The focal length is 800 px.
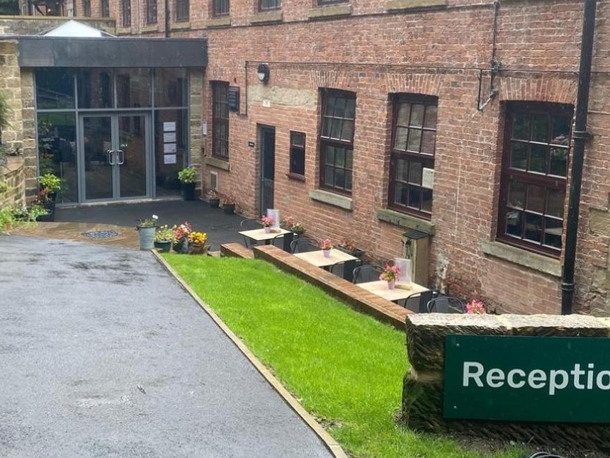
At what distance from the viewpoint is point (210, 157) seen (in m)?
21.0

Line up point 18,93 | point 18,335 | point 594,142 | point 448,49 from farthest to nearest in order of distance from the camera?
point 18,93, point 448,49, point 594,142, point 18,335

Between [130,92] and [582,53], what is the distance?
45.0 feet

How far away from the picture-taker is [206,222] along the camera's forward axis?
732 inches

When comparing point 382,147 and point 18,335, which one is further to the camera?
point 382,147

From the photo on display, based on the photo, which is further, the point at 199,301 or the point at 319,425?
the point at 199,301

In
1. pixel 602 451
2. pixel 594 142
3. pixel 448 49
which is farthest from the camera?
pixel 448 49

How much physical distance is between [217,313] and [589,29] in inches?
216

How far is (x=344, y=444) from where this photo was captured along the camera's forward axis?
6.00 m

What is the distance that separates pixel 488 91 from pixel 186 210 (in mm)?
10487

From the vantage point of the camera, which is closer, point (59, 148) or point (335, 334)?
point (335, 334)

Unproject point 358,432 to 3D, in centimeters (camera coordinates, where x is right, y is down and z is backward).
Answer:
(39, 153, -617)

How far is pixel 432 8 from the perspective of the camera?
1232 centimetres

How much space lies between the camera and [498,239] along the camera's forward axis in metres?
11.5

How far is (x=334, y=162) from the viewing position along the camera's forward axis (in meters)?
15.6

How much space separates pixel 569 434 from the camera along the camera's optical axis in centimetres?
613

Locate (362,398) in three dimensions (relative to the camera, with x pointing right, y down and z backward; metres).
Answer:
(0.47, 1.43, -6.92)

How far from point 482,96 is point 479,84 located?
173mm

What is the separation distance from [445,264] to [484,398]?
656 centimetres

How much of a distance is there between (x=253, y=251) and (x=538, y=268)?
5.71 meters

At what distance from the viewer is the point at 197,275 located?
12.1m

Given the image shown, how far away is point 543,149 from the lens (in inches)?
426

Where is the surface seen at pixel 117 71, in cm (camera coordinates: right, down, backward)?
(-491, -413, -2045)
